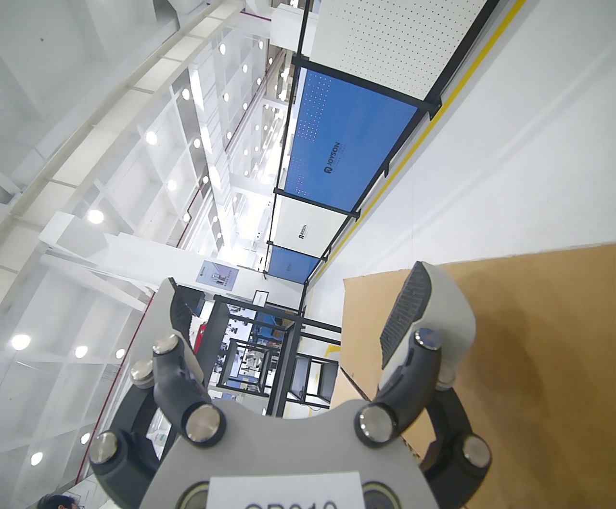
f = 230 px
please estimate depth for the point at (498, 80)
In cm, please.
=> 116.0 centimetres
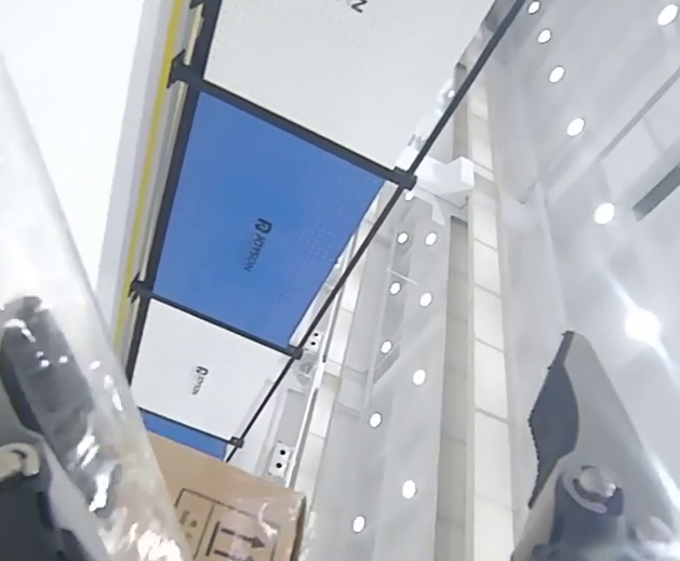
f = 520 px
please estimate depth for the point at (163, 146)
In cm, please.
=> 248.7 centimetres
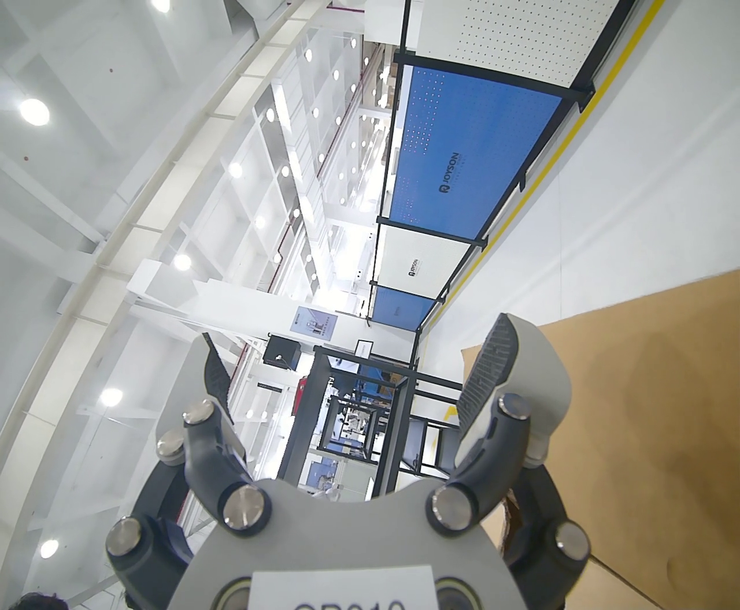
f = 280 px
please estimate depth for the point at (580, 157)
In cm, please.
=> 150.8 centimetres
